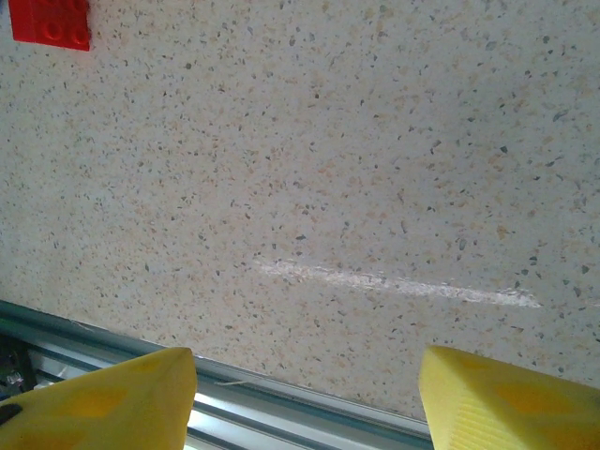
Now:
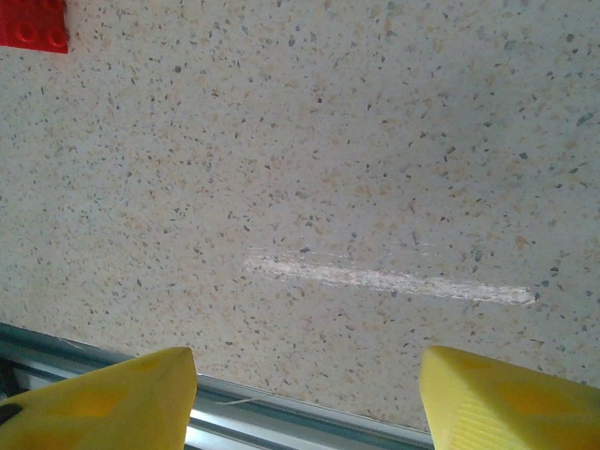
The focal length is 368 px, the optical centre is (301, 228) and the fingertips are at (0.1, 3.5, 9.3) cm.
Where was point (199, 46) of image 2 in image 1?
[208, 44]
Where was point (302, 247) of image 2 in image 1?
[298, 234]
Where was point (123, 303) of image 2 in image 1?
[131, 287]
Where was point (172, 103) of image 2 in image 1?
[183, 97]
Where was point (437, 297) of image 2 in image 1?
[424, 284]
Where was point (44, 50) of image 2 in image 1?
[68, 47]
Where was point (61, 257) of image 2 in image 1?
[75, 242]
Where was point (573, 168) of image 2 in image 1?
[549, 161]
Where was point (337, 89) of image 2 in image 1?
[333, 85]
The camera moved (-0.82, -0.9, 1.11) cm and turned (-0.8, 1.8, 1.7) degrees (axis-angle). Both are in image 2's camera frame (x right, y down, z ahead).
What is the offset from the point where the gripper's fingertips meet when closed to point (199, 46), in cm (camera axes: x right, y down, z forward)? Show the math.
In image 1: (208, 44)
Lens distortion: small
Without the rotation = (208, 44) rotated by (0.8, -1.8, -1.7) degrees = (189, 39)
Parallax in x = 189 - 199 = -10 px
Pixels from centre = 189 - 301 = -112 px
Depth = (focal length * move right - pixels from centre * move ahead) / parallax = (368 * (-0.82) - (-112) * 1.11) / (-10) = (-301.76 - (-124.32)) / (-10) = -177.44 / (-10) = 17.7 cm
Right of the camera = (x - centre x) * depth / focal length = (199 - 301) * 17.7 / 368 = -4.9 cm
Down from the camera = (y - centre y) * depth / focal length = (46 - 228) * 17.7 / 368 = -8.8 cm
Offset = (right, down, depth) - fingertips = (-4.9, -8.8, 17.7) - (0.1, 3.5, 9.3) = (-5.0, -12.3, 8.4) cm
Is that point where the fingertips would close? no
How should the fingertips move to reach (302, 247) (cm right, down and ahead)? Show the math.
In image 1: (298, 234)
Lens distortion: small
Without the rotation = (298, 234) rotated by (0.8, -1.8, -1.7) degrees = (287, 229)
Parallax in y = 229 - 247 = -18 px
Pixels from centre = 229 - 228 = 1 px
Depth = (focal length * move down - pixels from centre * move ahead) / parallax = (368 * (-0.9) - 1 * 1.11) / (-18) = (-331.2 - 1.11) / (-18) = -332.31 / (-18) = 18.5 cm
Right of the camera = (x - centre x) * depth / focal length = (302 - 301) * 18.5 / 368 = 0.1 cm
Down from the camera = (y - centre y) * depth / focal length = (247 - 228) * 18.5 / 368 = 1.0 cm
Offset = (right, down, depth) - fingertips = (0.1, 1.0, 18.5) - (0.1, 3.5, 9.3) = (0.0, -2.5, 9.2) cm
Is that point where the fingertips would close? no
